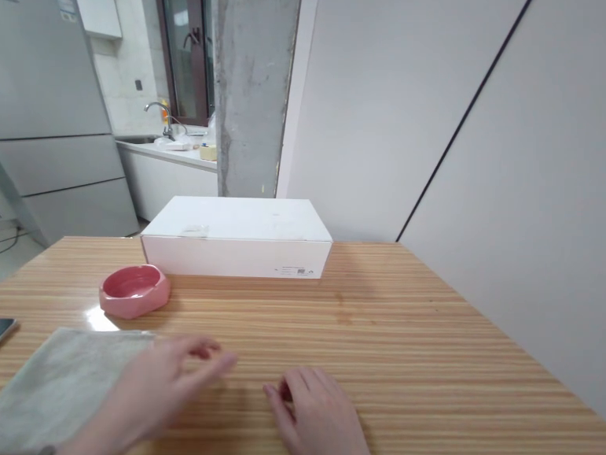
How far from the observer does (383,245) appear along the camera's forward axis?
671mm

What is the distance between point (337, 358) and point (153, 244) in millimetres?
368

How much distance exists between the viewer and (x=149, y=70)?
59.70 inches

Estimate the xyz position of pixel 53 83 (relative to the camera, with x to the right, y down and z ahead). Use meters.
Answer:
(-1.104, -0.856, 0.824)

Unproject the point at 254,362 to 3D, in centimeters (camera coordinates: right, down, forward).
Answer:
(-6.7, 23.8, 34.0)

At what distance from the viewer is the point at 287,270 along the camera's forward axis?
49.7 cm

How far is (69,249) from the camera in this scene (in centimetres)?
46.3

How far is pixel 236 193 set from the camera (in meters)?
0.849

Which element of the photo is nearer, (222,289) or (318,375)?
(318,375)

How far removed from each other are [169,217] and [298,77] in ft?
1.842

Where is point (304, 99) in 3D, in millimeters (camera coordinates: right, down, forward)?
(4, -440, 624)

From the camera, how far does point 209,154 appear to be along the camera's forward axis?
100.5cm

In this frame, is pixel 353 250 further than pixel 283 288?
Yes

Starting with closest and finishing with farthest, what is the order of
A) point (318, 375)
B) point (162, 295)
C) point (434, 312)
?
point (318, 375) → point (162, 295) → point (434, 312)

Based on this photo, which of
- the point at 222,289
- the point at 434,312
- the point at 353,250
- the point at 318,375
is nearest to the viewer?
the point at 318,375

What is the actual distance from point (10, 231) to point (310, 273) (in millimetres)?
2522

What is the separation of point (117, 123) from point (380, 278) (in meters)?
2.920

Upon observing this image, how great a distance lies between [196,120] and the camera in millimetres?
1765

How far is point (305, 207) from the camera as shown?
23.15 inches

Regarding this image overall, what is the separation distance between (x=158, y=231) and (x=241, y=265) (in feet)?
0.589

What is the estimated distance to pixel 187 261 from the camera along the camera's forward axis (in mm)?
437

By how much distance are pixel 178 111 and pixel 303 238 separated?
6.859 feet
